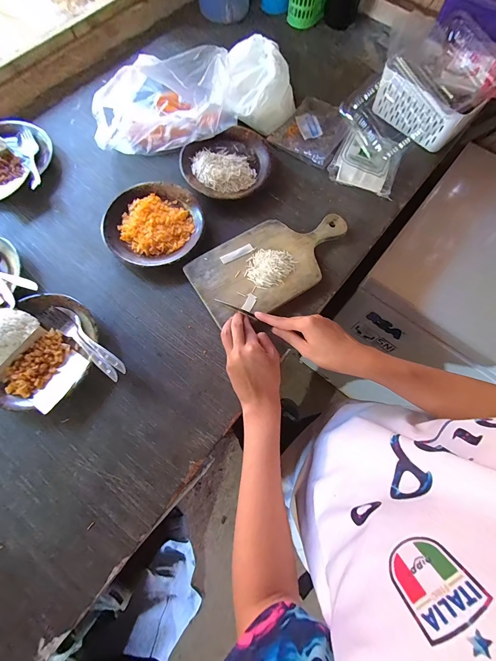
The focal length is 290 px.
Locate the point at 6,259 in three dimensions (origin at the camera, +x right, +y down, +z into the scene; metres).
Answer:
(-0.439, -0.128, 0.523)

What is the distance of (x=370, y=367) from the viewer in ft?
1.277

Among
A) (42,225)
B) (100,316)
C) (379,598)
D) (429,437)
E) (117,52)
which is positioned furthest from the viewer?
(117,52)

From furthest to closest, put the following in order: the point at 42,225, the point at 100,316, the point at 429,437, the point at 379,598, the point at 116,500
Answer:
the point at 42,225 > the point at 100,316 > the point at 116,500 > the point at 429,437 > the point at 379,598

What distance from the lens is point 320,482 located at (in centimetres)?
38.5

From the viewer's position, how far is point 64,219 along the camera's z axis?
1.860ft

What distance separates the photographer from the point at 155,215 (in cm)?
54.4

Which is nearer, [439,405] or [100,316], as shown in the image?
[439,405]

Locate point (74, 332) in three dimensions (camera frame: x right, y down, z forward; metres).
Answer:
(-0.286, 0.003, 0.474)

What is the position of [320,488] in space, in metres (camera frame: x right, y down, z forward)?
(0.095, 0.207, 0.378)

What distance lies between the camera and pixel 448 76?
0.611 metres

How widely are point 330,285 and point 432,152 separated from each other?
0.429 m

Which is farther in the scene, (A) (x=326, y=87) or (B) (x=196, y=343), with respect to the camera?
(A) (x=326, y=87)

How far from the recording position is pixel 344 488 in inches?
13.31

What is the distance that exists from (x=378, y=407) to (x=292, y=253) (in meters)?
0.306

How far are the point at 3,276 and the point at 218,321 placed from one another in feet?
1.236

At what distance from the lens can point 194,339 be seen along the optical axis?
1.631ft

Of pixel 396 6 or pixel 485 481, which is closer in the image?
pixel 485 481

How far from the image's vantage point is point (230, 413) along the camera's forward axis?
460 millimetres

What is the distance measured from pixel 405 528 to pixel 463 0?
90.4cm

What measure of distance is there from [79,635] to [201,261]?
1146 mm

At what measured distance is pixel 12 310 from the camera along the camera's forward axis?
0.465 meters

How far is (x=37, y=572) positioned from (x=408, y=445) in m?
0.501
